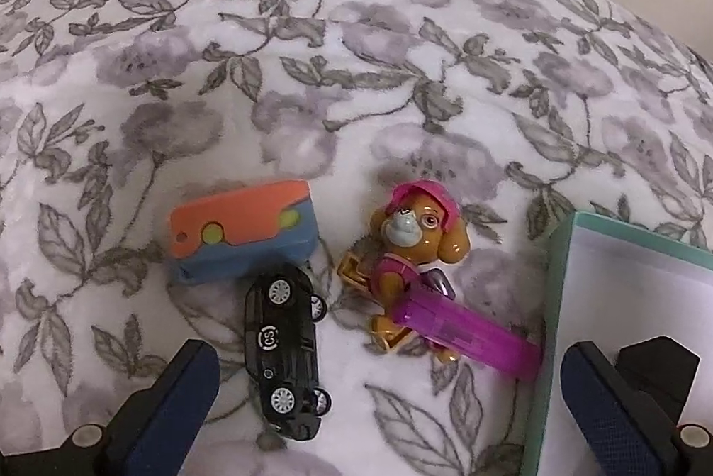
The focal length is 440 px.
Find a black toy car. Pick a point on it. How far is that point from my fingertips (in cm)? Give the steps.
Where the fingertips would meet: pixel (386, 338), depth ≈ 13.1 cm
Black toy car: pixel (285, 353), depth ≈ 16.1 cm
Forward = object depth - fingertip depth = 16.1 - 13.1 = 3.0 cm
Right of the fingertips ≈ -3.9 cm
Down from the fingertips ≈ 1.5 cm
Distance = √(forward² + right² + down²) = √(3.0² + (-3.9)² + 1.5²) = 5.1 cm
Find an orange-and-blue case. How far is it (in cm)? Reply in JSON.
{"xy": [242, 240], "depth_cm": 18.8}
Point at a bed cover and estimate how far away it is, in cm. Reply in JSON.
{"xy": [176, 20], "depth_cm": 27.1}
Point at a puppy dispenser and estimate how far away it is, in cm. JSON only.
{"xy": [425, 283], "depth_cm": 18.7}
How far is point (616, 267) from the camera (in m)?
0.228
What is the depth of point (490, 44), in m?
0.298
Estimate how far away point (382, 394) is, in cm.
18.6
